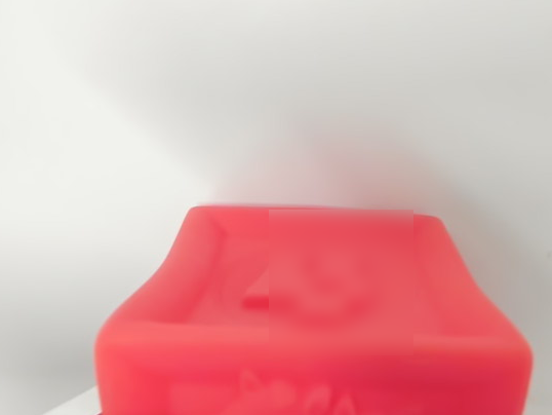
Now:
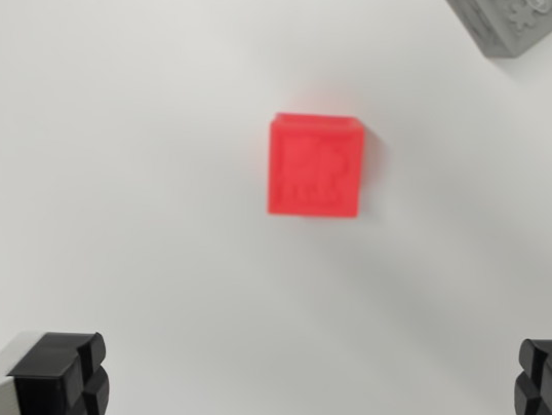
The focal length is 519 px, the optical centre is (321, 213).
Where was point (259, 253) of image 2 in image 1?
out of view
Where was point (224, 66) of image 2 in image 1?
[21, 67]
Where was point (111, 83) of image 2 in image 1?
out of view
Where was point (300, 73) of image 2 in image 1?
[263, 89]
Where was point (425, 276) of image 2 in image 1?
out of view
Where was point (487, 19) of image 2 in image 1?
out of view
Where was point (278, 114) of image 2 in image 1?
[197, 216]
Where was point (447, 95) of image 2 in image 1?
out of view
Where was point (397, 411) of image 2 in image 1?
out of view
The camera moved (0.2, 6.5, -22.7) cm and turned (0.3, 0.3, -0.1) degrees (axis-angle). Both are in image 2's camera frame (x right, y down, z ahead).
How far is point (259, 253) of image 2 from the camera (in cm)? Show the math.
Match in image 1: out of view, so can't triangulate
Depth by eye ~ 36.7 cm
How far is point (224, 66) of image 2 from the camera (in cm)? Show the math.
Match in image 1: (21, 67)
Lens distortion: small
With the camera's turn undone = (21, 67) rotated by (-0.3, -0.3, 0.1) degrees = (18, 69)
Disparity in x = 18 - 224 = -206 px
Pixels from centre = 18 - 321 = -303 px
Depth = (focal length * move right - pixels from centre * move ahead) / disparity = (519 * 0.2 - (-303) * (-22.7)) / (-206) = (103.8 - 6878.1) / (-206) = -6774.3 / (-206) = 32.9 cm
